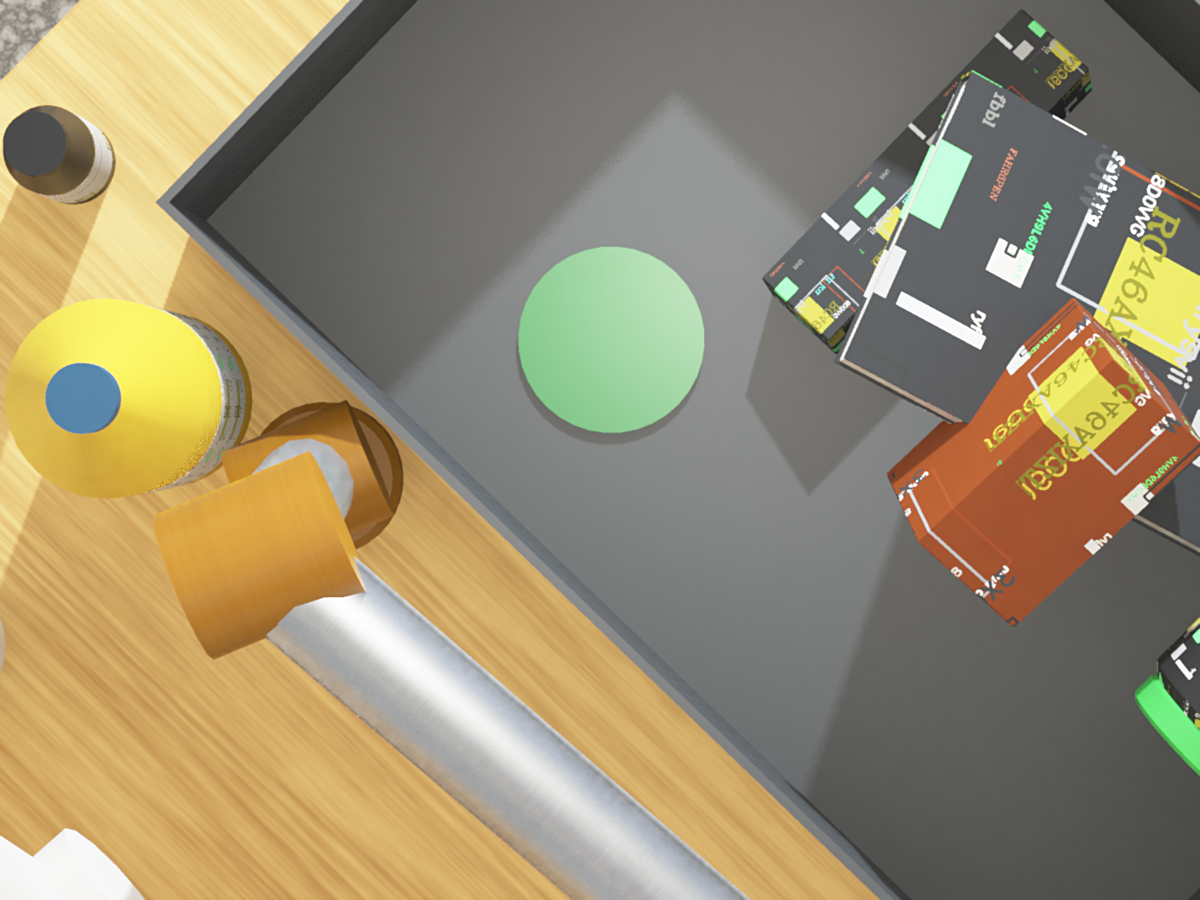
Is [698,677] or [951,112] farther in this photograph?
[698,677]

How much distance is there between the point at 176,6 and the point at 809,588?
43.1cm

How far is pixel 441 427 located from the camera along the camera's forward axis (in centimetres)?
188.1

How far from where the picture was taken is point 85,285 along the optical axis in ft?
6.177

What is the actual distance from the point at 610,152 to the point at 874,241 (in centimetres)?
14.4

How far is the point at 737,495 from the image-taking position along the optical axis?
6.174 ft

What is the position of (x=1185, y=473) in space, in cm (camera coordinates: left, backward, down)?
(-27.4, -175.6, 1.1)

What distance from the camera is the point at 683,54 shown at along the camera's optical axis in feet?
6.166

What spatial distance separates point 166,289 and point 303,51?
0.705 feet

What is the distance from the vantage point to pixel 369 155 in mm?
1879

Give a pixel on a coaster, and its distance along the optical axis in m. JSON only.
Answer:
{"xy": [611, 339], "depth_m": 1.877}

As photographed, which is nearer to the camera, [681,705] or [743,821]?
[681,705]

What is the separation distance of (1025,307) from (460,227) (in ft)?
0.997

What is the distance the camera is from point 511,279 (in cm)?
188.0

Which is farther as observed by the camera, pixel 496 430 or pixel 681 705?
pixel 496 430

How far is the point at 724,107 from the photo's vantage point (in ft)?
6.167

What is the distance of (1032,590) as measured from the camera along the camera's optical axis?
5.608ft

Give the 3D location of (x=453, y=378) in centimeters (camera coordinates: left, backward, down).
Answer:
(7.3, -188.1, -3.6)
